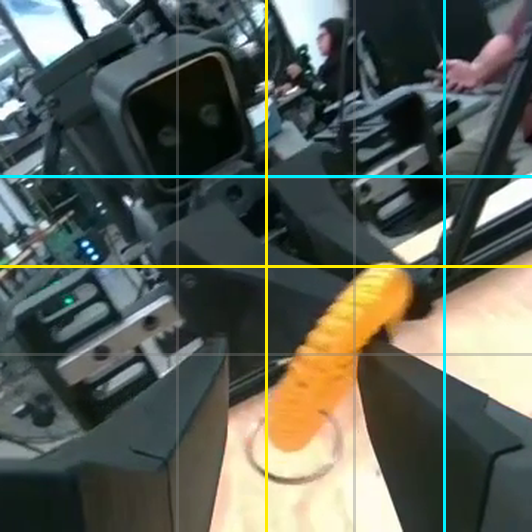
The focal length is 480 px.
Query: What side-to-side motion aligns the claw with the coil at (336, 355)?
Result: 0.9 centimetres to the right.
